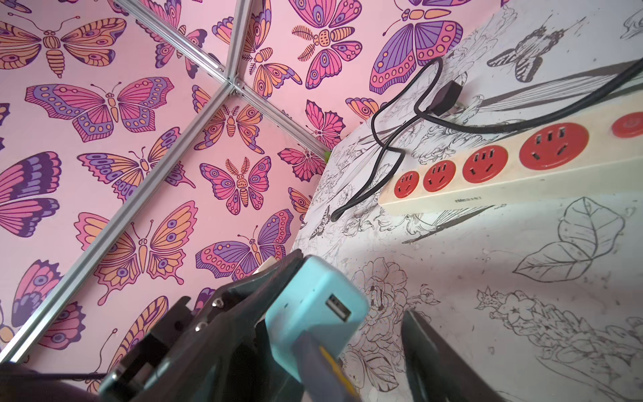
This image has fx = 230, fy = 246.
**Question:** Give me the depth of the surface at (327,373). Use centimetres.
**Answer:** about 6.6 cm

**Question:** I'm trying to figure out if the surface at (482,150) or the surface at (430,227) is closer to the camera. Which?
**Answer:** the surface at (482,150)

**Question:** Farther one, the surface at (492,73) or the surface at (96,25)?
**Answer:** the surface at (96,25)

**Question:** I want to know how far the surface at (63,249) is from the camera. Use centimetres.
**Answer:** about 48.3 cm

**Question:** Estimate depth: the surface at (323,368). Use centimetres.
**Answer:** about 6.8 cm

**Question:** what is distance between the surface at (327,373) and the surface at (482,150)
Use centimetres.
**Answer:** about 22.8 cm

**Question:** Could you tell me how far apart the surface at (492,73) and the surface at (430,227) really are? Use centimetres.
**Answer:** about 21.6 cm

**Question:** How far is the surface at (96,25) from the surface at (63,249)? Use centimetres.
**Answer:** about 55.6 cm

